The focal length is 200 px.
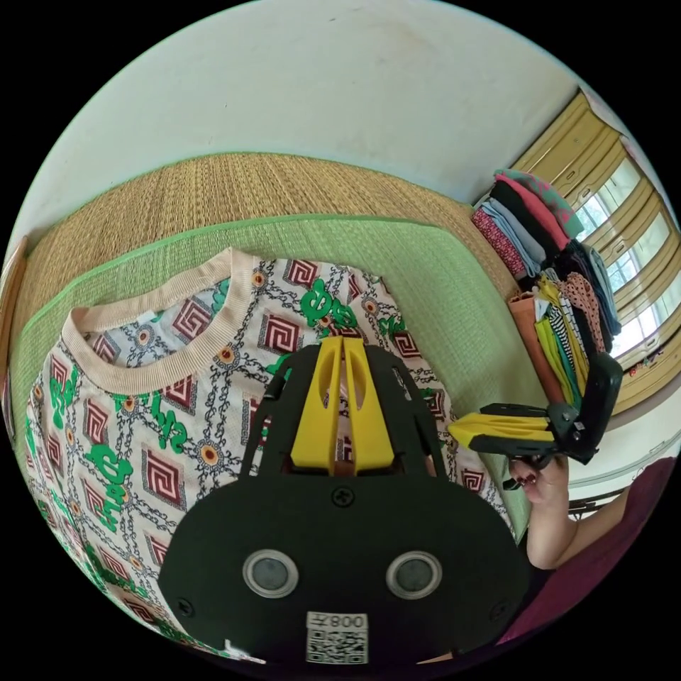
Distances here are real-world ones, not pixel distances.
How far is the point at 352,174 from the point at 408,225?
20.3 centimetres

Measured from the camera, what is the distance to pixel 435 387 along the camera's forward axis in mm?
211

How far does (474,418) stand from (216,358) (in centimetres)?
24.9

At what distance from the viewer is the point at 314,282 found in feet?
0.679

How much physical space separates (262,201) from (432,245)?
32.3 cm

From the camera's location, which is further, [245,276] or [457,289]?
[457,289]

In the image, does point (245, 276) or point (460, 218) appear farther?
point (460, 218)

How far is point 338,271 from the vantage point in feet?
0.712

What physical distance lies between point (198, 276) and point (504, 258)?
910mm

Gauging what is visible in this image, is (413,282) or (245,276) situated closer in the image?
(245,276)

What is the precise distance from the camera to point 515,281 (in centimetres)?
56.1

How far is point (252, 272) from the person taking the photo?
173 mm

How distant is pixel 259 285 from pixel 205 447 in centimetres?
15.0

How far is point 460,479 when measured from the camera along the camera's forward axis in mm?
181

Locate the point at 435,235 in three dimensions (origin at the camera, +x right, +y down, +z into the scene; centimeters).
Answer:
(20.9, -25.5, 38.4)

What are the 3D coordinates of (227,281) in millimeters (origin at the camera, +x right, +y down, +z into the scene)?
(-112, -64, 169)

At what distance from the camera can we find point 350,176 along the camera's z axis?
361 mm

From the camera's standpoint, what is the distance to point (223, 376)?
0.140m

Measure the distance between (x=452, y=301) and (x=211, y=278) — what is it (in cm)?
34.4

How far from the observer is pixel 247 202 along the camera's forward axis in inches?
8.79

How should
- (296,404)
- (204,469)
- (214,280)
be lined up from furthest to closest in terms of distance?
(214,280), (204,469), (296,404)

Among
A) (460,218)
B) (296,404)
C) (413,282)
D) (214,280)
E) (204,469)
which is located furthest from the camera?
(460,218)

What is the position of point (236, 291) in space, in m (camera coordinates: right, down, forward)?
(-0.099, -0.052, 0.167)
